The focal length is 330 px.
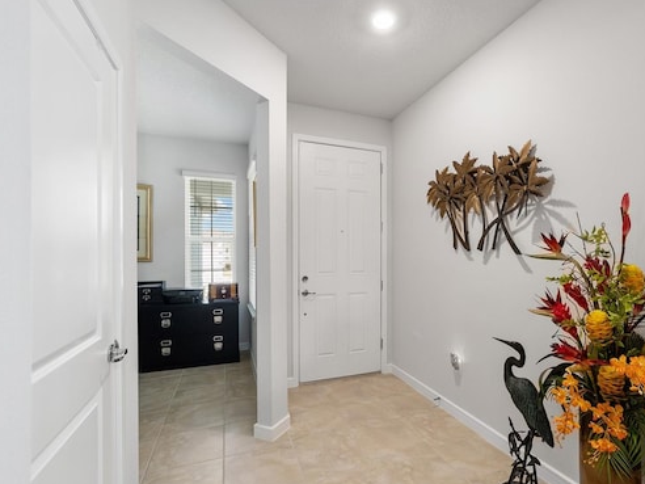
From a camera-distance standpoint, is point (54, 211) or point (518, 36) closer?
point (54, 211)

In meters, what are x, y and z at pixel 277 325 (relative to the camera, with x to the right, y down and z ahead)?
(-0.28, 0.56, 2.26)

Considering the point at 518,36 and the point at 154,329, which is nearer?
the point at 518,36

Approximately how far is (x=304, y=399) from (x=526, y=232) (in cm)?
214

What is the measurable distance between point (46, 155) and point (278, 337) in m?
1.66

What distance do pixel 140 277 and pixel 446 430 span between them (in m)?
3.56

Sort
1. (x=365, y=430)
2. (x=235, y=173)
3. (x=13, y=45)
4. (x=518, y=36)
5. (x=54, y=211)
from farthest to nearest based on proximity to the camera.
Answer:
(x=235, y=173), (x=365, y=430), (x=518, y=36), (x=54, y=211), (x=13, y=45)

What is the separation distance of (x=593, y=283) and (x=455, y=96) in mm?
1723

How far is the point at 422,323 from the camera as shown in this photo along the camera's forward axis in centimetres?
278

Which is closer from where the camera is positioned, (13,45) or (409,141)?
(13,45)

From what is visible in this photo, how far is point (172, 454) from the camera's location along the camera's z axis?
6.87ft

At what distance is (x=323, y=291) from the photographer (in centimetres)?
315

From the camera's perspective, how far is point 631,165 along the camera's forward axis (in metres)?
1.26

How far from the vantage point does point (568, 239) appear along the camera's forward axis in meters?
1.51

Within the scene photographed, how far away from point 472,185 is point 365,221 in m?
1.26

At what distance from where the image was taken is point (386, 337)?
3292mm

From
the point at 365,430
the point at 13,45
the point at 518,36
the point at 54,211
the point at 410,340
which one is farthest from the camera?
the point at 410,340

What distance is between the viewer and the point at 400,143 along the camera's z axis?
3177 mm

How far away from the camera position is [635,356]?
1.04m

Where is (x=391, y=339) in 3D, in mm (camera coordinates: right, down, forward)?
(727, 993, 3293)

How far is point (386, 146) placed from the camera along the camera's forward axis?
3.33 m

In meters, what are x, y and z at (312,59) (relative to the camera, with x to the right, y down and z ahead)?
(-0.05, -1.32, 2.42)

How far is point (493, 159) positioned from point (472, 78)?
2.19 ft
